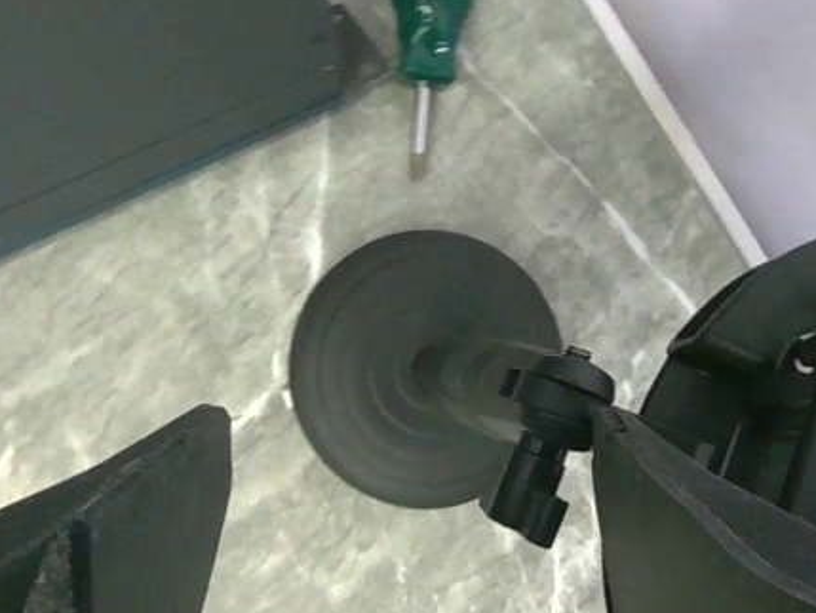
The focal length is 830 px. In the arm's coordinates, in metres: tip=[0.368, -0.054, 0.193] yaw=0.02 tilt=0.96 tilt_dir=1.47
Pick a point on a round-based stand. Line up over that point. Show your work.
Round-based stand: at (385, 372)
Spot straight below the gripper: (351, 401)
Offset right in the image: about 0.013 m
Offset up in the image: about 0.011 m
Image right, in the arm's axes = (cos(yaw), sin(yaw)) = (cos(0.02), sin(0.02)) = (1.000, 0.020)
Image up, in the arm's axes = (-sin(yaw), cos(yaw)) = (-0.020, 1.000)
Move = offset right * image right + offset up * image up = 0.013 * (1.000, 0.020) + 0.011 * (-0.020, 1.000) = (0.013, 0.011) m
Goal = tip + move = (0.368, -0.054) + (0.013, 0.011) = (0.381, -0.043) m
Distance to move = sqrt(0.013^2 + 0.011^2) = 0.017 m
Lined up to begin with (within 0.02 m)? 0.017 < 0.02, so yes
